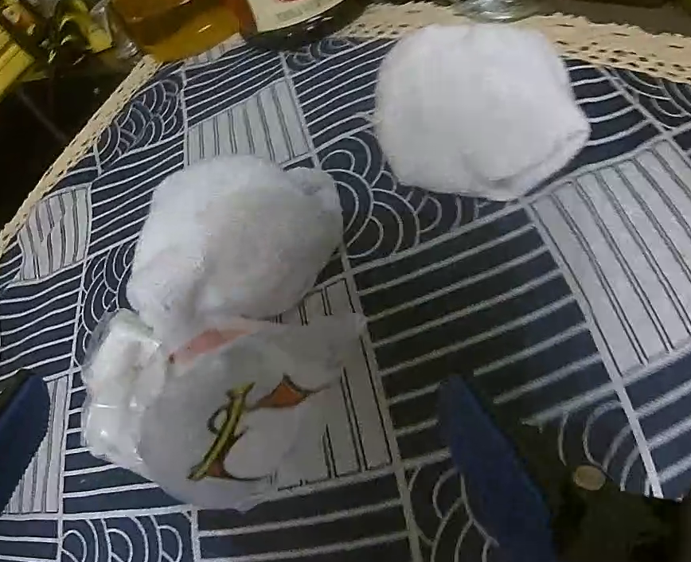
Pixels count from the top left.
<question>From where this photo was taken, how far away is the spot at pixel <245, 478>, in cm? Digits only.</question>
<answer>14.7</answer>
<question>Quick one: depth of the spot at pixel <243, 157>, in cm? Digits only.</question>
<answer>15.6</answer>
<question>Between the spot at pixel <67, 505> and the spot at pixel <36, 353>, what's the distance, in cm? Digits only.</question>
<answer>9.6</answer>
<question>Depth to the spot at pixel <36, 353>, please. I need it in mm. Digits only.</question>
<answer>226</answer>
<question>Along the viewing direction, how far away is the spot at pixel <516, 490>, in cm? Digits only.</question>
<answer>8.2</answer>
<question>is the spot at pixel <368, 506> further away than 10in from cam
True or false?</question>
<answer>False</answer>
